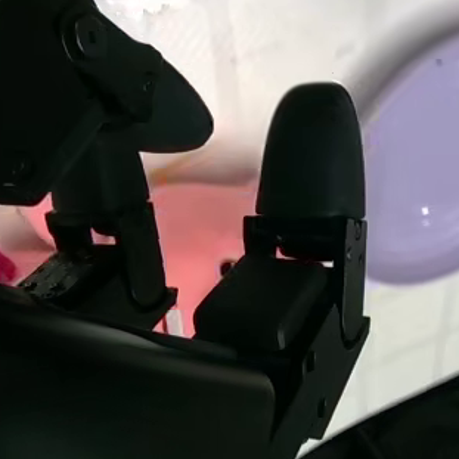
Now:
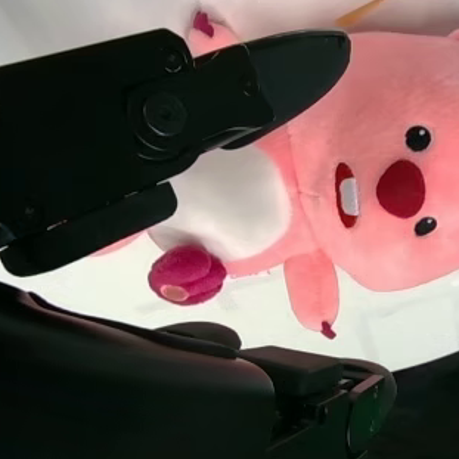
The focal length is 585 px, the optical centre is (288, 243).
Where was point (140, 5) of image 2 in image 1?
out of view
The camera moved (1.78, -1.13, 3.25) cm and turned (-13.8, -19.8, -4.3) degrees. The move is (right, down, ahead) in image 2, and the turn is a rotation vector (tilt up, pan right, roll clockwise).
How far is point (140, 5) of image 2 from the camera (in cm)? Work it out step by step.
In image 1: out of view, so can't triangulate
Depth: about 25.2 cm
